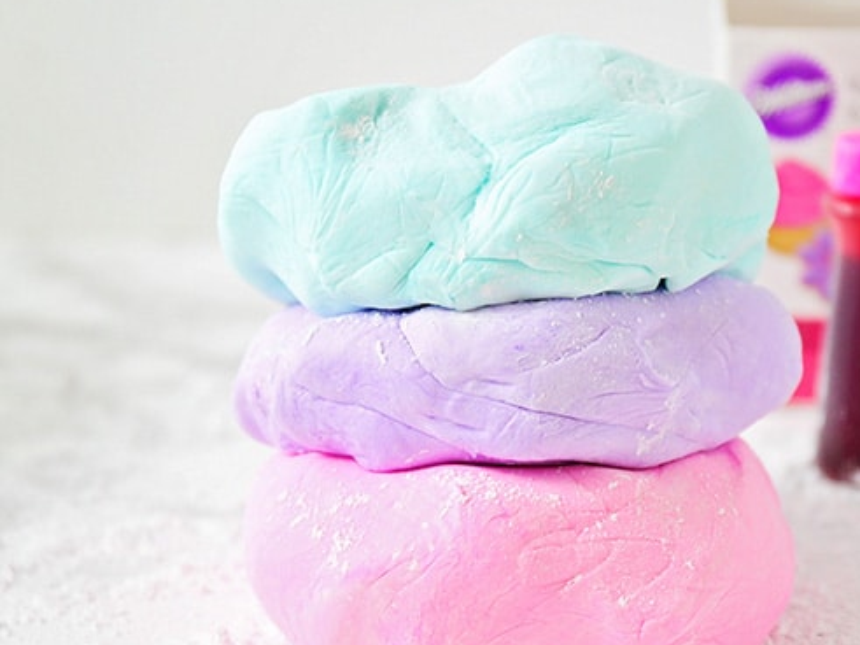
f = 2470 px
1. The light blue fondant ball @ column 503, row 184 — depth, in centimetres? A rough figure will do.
Approximately 36 cm.
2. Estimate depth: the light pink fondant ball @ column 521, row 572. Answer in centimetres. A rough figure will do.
Approximately 36 cm.
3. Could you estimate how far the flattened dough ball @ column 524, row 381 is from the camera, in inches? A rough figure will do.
Approximately 14 in.
